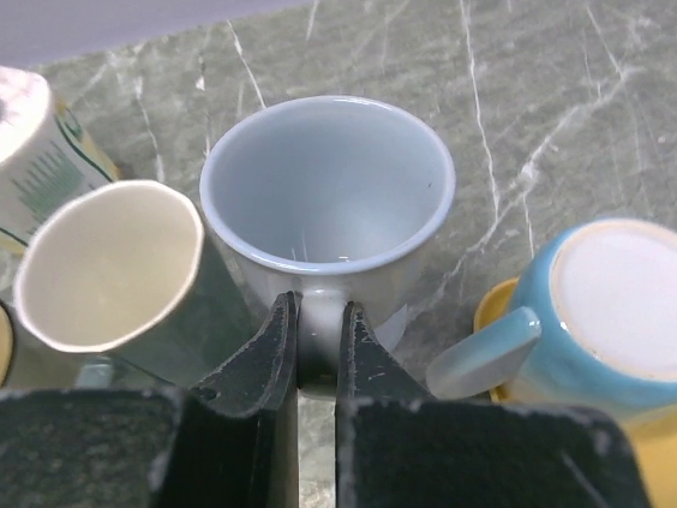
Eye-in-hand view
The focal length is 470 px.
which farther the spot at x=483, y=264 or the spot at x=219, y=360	the spot at x=483, y=264
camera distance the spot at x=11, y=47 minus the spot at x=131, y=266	231mm
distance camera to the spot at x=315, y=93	404mm
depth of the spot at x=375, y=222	203mm
